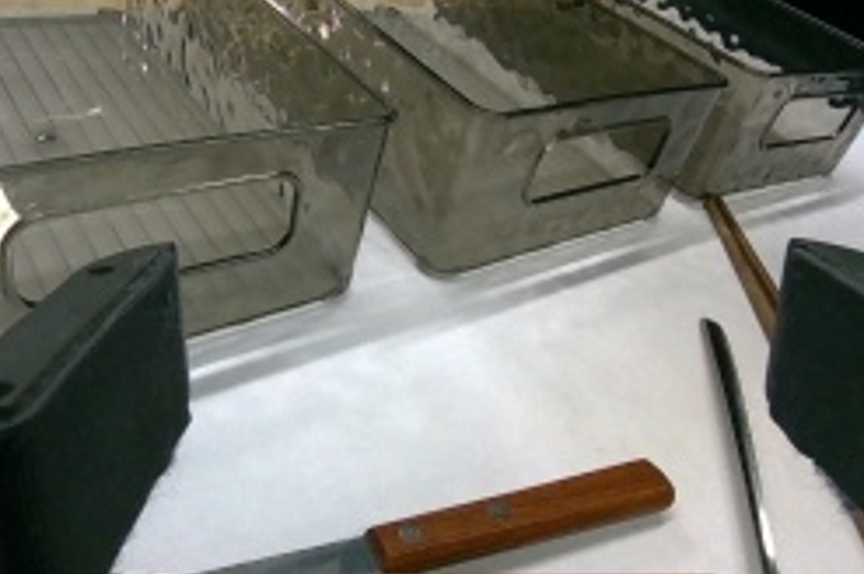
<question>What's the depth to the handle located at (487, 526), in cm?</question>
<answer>~20.4 cm</answer>
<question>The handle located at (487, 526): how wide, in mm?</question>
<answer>~15 mm</answer>
